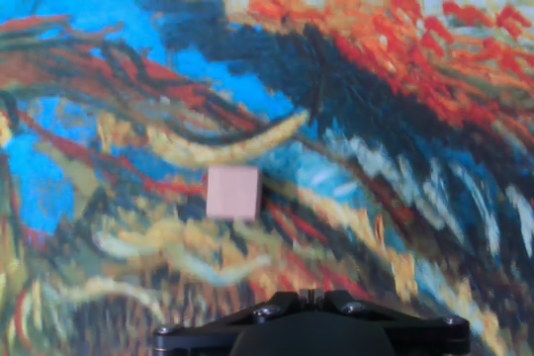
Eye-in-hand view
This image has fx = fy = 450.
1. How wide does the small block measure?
1.2 inches.
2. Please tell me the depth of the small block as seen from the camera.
10.5 inches.
